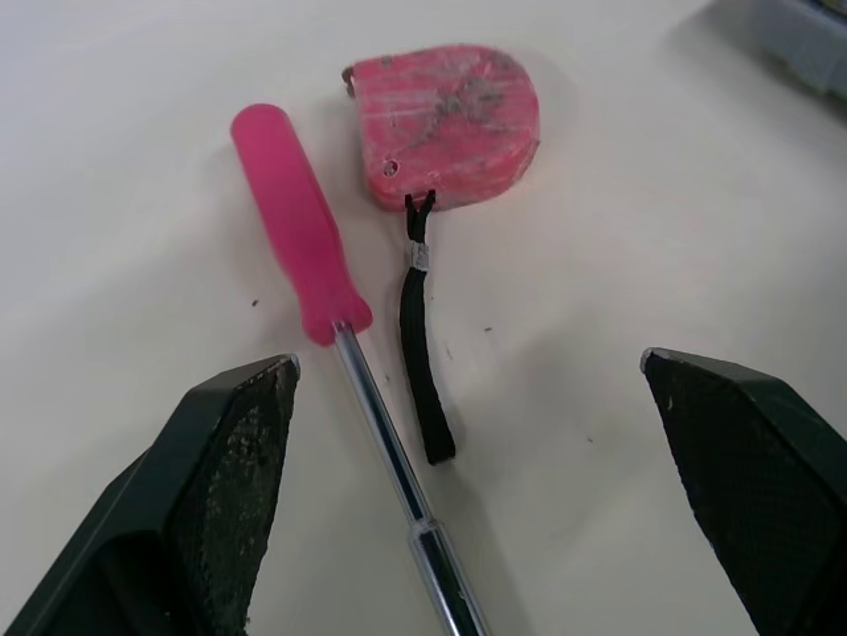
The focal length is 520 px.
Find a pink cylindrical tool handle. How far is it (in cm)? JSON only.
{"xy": [298, 219], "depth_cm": 14.9}
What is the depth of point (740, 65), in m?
0.17
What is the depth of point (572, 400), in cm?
12.4
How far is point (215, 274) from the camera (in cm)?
15.4
